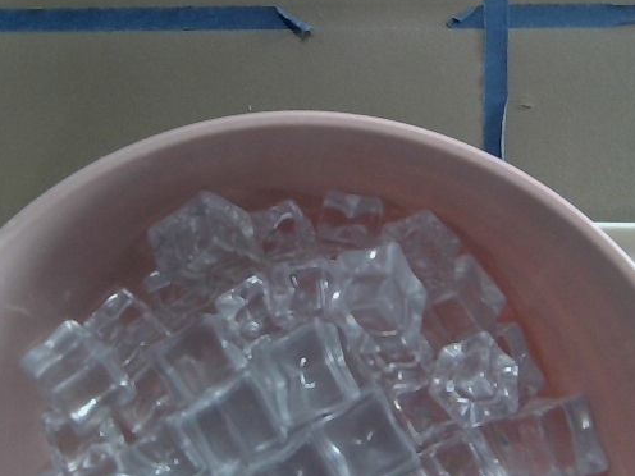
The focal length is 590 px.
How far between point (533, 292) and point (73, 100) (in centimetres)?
19.5

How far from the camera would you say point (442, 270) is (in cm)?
17.8

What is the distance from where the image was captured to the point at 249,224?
18.3 centimetres

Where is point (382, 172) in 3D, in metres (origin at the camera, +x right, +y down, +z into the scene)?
(0.017, -0.018, 0.158)

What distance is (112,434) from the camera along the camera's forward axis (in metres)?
0.18

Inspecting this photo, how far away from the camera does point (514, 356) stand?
0.590 feet

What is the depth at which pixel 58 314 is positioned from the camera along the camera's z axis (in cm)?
17.8

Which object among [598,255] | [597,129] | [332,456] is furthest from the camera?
[597,129]

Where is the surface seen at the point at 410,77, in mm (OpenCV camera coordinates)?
(38, -66, 240)

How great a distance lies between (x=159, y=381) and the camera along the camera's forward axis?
18.3 centimetres

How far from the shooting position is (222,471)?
0.17 m

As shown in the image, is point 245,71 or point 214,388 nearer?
point 214,388

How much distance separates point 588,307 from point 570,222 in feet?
0.10

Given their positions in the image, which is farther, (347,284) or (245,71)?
(245,71)

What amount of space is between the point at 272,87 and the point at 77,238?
0.12 m

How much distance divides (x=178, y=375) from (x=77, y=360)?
0.100 ft

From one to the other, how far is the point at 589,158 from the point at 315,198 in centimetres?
12.4

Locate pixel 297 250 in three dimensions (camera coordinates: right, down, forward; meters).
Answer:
(-0.006, 0.004, 0.184)

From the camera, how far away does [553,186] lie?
235mm

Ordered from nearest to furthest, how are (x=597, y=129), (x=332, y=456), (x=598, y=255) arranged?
(x=598, y=255) < (x=332, y=456) < (x=597, y=129)

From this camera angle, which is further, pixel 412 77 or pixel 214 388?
pixel 412 77

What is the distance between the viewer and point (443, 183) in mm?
153

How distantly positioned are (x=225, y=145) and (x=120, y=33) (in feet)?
0.43
